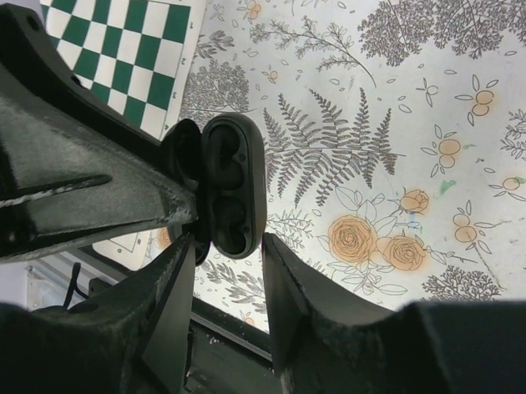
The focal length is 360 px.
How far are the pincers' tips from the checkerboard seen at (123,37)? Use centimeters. 38.9 centimeters from the fingertips.
